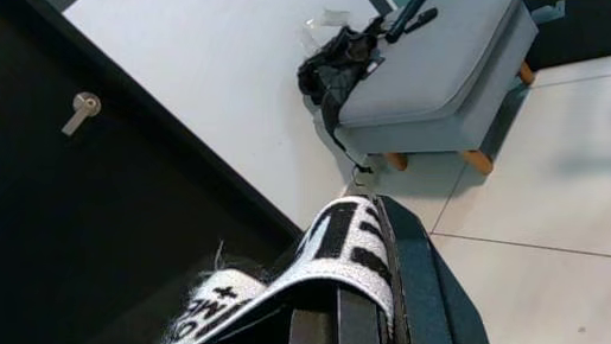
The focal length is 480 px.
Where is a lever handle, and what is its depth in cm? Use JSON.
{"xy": [81, 109], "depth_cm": 116.7}
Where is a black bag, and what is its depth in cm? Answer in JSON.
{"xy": [338, 64], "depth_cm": 129.2}
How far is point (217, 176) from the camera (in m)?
1.289
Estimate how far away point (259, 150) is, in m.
1.301
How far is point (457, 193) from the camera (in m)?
1.253
